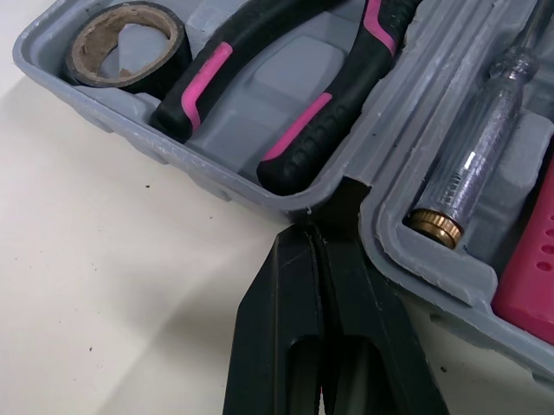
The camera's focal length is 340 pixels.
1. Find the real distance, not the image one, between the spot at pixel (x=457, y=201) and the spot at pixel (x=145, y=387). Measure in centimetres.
9.4 centimetres
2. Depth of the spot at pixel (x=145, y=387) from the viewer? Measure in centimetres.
8.8 centimetres
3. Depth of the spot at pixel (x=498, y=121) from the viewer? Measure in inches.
3.8 inches
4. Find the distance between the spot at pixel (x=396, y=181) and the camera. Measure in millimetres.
84 millimetres
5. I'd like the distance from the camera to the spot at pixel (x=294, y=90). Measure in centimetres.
10.8 centimetres
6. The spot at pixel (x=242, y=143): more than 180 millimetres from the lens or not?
no
